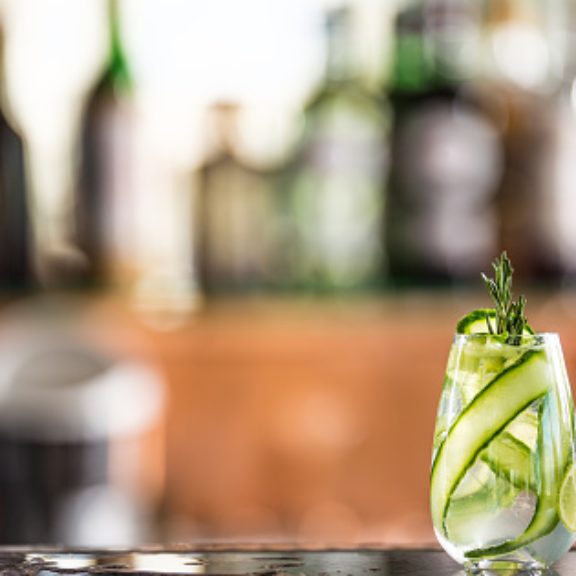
[INFO] spatial distance the cocktail glass at (505, 456) to the glass rim at (500, 335): 0.06 m
[INFO] camera range to the cocktail glass at (505, 456): 1.07 m
[INFO] lens-to-green garnish at (505, 302) distance: 1.12 m
[INFO] distance camera to the glass rim: 1.09 m
[INFO] viewer distance to the spot at pixel (458, 514): 1.07 m
[INFO] the spot at pixel (487, 458) z-depth: 1.07 m
[INFO] depth reading for the spot at pixel (525, 503): 1.06 m
[INFO] the spot at pixel (533, 487) depth: 1.06 m
